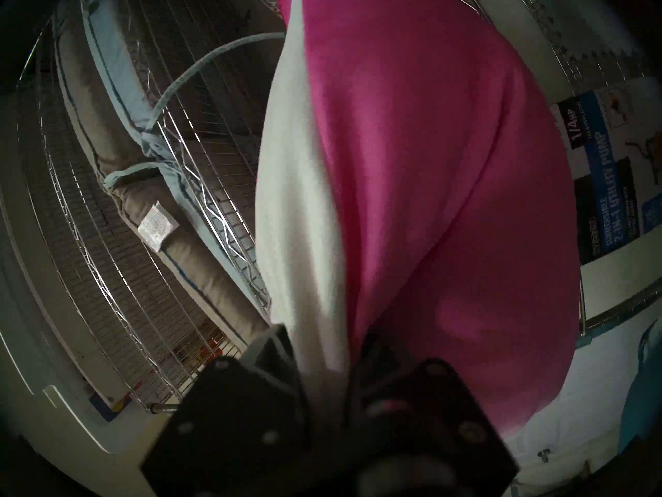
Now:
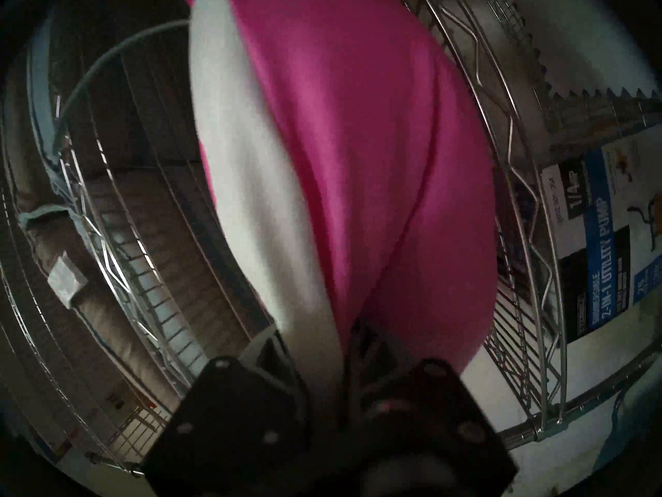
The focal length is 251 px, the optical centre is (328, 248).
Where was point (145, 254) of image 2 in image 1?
[231, 199]
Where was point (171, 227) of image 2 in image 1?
[245, 181]
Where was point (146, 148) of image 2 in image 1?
[219, 118]
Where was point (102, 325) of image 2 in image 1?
[188, 263]
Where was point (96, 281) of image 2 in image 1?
[185, 226]
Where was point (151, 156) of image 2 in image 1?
[224, 125]
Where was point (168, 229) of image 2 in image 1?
[243, 183]
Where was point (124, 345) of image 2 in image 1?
[207, 278]
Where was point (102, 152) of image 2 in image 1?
[189, 119]
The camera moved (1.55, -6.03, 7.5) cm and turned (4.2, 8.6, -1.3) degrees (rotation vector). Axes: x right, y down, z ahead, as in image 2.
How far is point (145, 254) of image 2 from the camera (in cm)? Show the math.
Same point in image 1: (231, 199)
Lens distortion: too large to triangulate
Depth ≈ 27.9 cm
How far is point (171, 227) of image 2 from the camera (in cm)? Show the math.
Same point in image 1: (245, 181)
Lens distortion: too large to triangulate
Depth ≈ 33.8 cm
